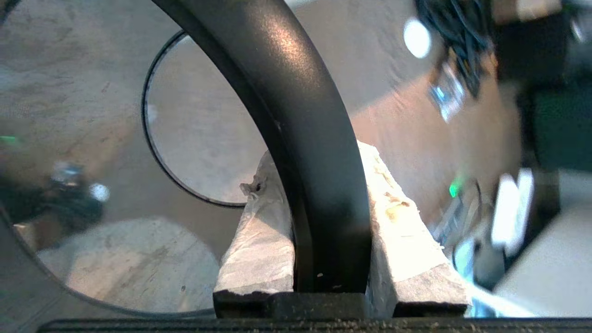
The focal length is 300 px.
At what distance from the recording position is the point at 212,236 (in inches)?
32.28

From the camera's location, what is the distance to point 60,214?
635mm

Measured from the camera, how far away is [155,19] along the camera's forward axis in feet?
2.248

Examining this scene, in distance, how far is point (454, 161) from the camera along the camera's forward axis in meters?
1.266

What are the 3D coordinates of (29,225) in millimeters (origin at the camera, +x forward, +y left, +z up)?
(609, 548, -118)

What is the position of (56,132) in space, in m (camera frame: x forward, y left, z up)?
(0.613, 0.497, 0.072)

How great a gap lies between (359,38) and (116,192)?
880 mm

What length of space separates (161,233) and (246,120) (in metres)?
0.368

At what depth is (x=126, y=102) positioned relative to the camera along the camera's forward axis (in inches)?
26.56

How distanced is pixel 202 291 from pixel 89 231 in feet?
1.079

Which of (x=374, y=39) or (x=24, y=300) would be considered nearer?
(x=24, y=300)

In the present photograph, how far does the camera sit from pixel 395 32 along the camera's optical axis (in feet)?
3.611

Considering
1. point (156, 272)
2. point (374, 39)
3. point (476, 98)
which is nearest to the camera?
point (156, 272)

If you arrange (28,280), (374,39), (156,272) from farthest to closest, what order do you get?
(374,39)
(156,272)
(28,280)

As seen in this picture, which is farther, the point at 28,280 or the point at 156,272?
the point at 156,272

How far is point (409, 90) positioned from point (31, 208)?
1.195 m

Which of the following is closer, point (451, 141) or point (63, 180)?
point (63, 180)

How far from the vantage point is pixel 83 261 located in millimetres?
669

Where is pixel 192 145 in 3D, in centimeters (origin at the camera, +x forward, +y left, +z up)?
(76.4, 26.7, 5.6)

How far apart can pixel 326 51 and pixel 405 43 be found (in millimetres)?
374

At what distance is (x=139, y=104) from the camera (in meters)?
0.689

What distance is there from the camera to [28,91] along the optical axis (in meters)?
0.583

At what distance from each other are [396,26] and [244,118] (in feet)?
2.270
